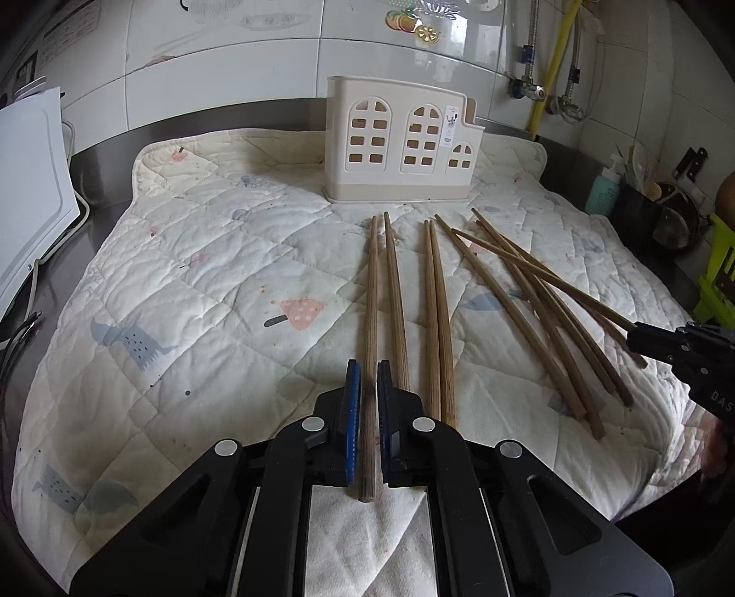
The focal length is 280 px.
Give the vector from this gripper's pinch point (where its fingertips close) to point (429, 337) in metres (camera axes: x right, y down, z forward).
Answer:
(0.035, -0.011, 0.033)

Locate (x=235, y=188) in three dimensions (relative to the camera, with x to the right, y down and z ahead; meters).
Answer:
(-0.177, -0.141, 0.322)

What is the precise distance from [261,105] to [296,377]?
0.39m

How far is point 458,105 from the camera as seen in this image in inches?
10.08

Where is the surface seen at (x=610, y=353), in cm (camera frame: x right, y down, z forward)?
(19.7, 4.7, 16.7)

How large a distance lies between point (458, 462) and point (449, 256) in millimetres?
199

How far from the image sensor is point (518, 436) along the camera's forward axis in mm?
120

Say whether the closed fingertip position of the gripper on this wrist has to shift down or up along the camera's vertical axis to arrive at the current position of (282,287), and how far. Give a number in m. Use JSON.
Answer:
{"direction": "up", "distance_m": 0.041}

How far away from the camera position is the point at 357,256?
0.22 m

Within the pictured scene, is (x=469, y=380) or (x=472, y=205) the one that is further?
(x=472, y=205)

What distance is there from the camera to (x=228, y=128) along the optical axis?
33.2cm

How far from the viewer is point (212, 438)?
10.5cm

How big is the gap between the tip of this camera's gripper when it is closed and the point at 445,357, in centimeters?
4.7

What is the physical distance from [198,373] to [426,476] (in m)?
0.13

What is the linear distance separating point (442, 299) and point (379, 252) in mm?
69

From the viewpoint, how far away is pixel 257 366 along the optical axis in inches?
5.50

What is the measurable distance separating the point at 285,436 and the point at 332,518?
51 mm

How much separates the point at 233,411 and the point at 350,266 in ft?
0.44

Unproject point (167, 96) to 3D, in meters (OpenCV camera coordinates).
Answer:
(-0.320, -0.317, 0.272)

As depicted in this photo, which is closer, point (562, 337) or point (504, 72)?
point (562, 337)

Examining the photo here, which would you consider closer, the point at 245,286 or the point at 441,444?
the point at 441,444

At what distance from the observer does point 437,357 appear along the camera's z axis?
0.501 feet

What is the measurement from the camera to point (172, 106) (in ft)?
0.95

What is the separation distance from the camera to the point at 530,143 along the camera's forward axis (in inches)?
18.07

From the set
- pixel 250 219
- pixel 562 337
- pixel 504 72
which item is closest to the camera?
pixel 562 337

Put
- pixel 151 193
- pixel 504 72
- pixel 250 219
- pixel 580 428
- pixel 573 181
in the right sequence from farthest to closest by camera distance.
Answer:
pixel 573 181
pixel 504 72
pixel 151 193
pixel 250 219
pixel 580 428

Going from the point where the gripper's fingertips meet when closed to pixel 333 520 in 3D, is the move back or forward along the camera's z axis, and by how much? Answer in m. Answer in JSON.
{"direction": "back", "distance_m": 0.043}
